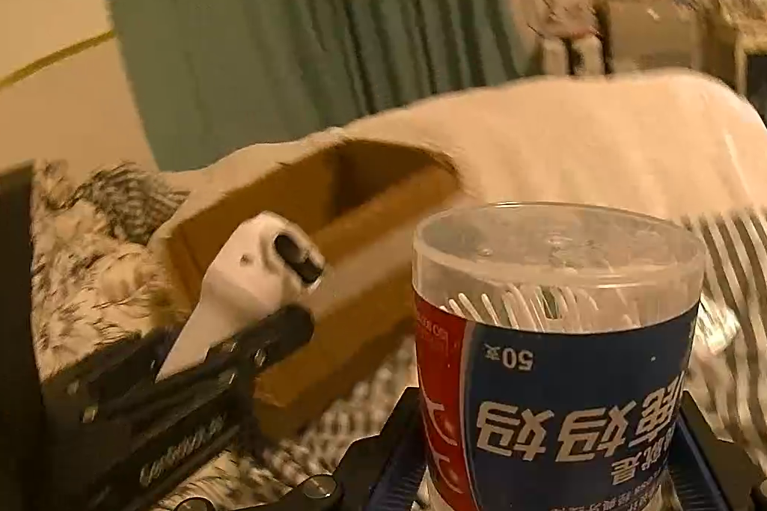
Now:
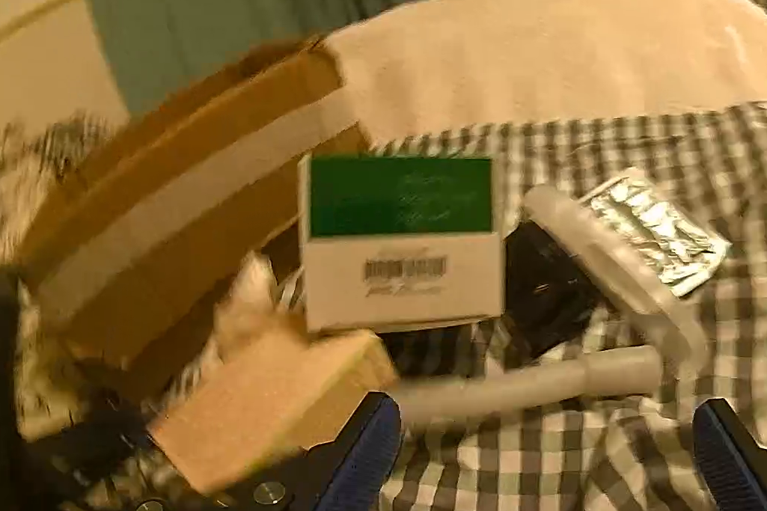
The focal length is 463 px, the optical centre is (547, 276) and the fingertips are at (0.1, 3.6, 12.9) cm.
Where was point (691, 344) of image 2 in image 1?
[722, 377]
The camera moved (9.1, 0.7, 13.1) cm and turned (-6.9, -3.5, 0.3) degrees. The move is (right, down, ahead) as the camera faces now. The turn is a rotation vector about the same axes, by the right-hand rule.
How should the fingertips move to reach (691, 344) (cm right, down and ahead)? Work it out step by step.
Same point in image 1: (722, 377)
Lens distortion: too large to triangulate
Estimated depth ≈ 20.9 cm
Right of the camera ≈ 6.8 cm
Down from the camera ≈ 3.2 cm
Offset = (right, down, depth) - fingertips = (6.8, 3.2, 20.9) - (0.1, 3.6, 12.9) = (6.7, -0.4, 8.0) cm
If I closed now, would that point be between the fingertips? no
